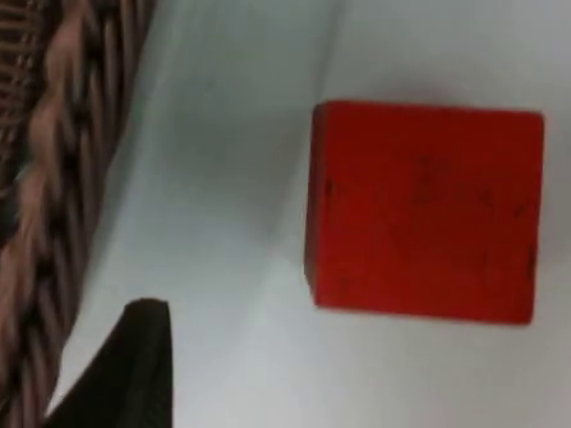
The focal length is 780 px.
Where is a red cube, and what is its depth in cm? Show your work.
Pixel: (422, 212)
Edge pixels: (416, 316), (430, 107)
Size in pixels = √((430 − 416)² + (316 − 107)²) = 209 px
Physical size ≈ 4.8 cm
Depth = focal length × physical size ÷ size in pixels = 780 × 4.8 ÷ 209 = 17.9 cm
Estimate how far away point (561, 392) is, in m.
0.223
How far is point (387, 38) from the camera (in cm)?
22.8
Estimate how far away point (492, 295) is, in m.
0.178
